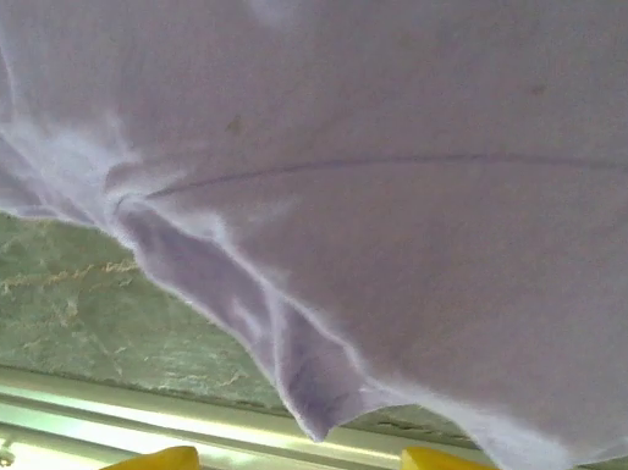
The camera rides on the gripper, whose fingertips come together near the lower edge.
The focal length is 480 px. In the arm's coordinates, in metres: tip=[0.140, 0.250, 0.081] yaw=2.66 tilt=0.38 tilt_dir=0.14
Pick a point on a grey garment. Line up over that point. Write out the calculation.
Grey garment: at (420, 200)
Going straight down, the gripper lands at: (370, 276)
Offset right in the picture ≈ 0.011 m
Offset up in the picture ≈ 0.027 m
Picture right, in the arm's axes = (cos(yaw), sin(yaw)) = (cos(2.66), sin(2.66)) = (-0.886, 0.463)
Picture up, in the arm's axes = (-sin(yaw), cos(yaw)) = (-0.463, -0.886)
Move = offset right × picture right + offset up × picture up = 0.011 × (-0.886, 0.463) + 0.027 × (-0.463, -0.886) = (-0.022, -0.019) m
New position = tip + move = (0.140, 0.250) + (-0.022, -0.019) = (0.118, 0.231) m
Length of the move = √((-0.022)² + (-0.019)²) = 0.029 m
Lined up already (within 0.02 m)? 0.029 ≥ 0.02, so no
